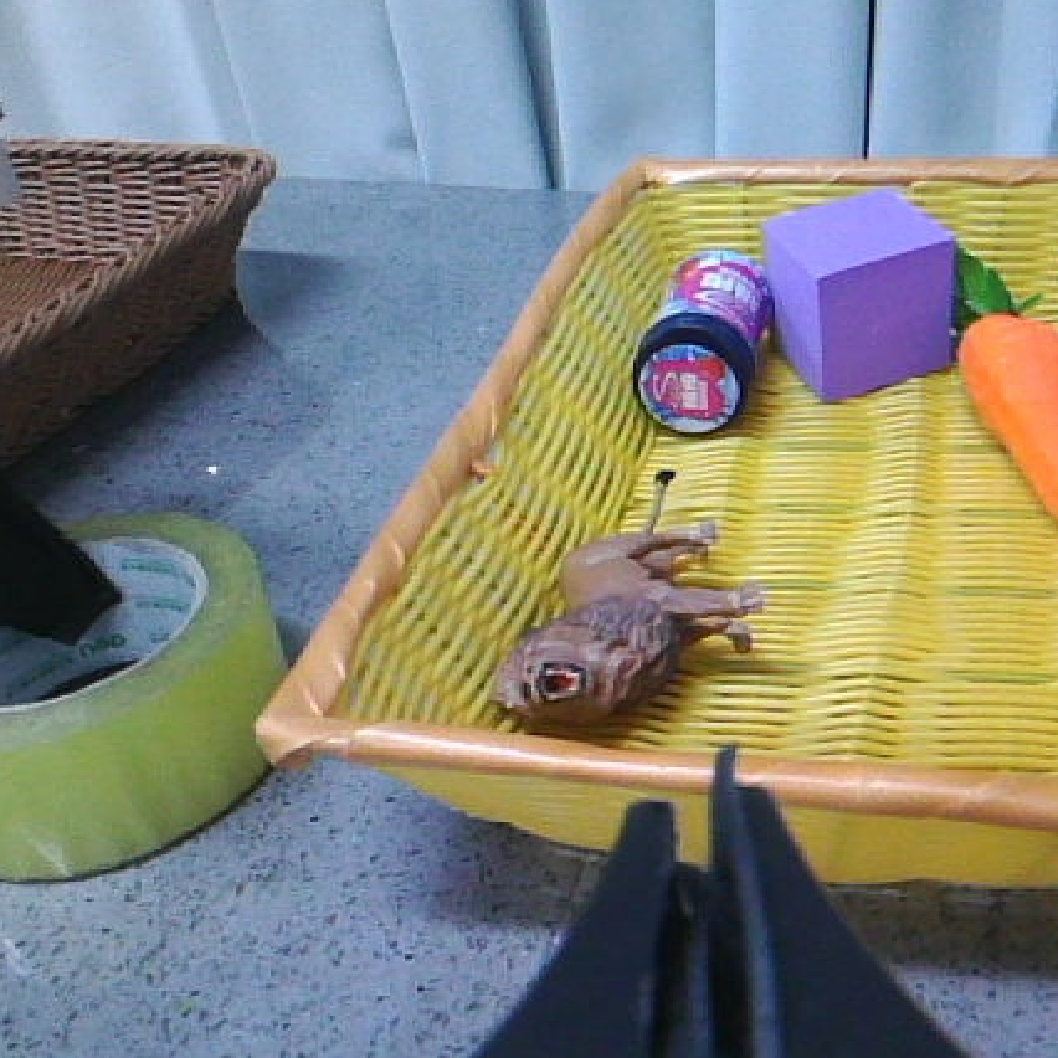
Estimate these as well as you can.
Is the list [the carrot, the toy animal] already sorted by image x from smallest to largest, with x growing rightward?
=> no
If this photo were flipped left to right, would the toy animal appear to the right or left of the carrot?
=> right
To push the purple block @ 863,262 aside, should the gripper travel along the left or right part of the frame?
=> right
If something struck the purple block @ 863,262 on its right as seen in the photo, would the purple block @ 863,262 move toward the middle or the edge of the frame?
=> the middle
